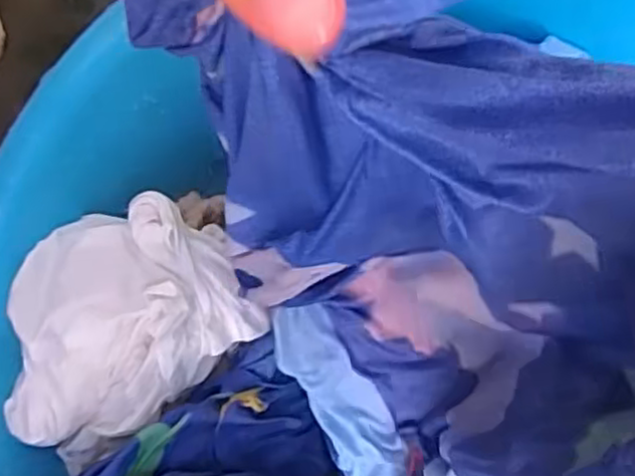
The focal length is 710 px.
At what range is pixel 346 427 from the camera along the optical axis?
1.246 feet

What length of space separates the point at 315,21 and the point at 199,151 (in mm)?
349

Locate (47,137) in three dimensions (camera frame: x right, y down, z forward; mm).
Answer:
(-152, -57, 391)

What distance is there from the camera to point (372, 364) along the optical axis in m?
0.358

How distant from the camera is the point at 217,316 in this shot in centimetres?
38.6

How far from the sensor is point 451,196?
0.744 feet

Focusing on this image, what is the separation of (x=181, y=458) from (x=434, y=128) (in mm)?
252

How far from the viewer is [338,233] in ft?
0.931

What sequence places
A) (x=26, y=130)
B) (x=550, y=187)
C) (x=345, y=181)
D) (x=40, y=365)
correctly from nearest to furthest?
(x=550, y=187)
(x=345, y=181)
(x=40, y=365)
(x=26, y=130)

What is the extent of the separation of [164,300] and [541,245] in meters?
0.212

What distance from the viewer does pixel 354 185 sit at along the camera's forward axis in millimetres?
271

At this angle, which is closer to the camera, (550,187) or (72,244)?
(550,187)

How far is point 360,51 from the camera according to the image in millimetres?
210

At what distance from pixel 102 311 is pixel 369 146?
17.4cm

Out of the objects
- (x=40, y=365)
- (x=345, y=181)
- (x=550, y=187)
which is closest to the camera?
(x=550, y=187)

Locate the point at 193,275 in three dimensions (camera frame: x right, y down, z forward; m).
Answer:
(-0.067, 0.020, 0.379)

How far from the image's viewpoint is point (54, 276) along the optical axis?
0.363 m

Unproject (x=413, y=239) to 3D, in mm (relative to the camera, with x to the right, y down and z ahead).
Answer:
(37, 0, 275)

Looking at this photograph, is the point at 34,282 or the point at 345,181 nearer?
the point at 345,181

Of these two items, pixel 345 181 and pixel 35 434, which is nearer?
pixel 345 181

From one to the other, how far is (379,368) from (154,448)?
12.4 cm

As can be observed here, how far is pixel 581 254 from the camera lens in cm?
21.2

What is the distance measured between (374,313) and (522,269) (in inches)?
4.57
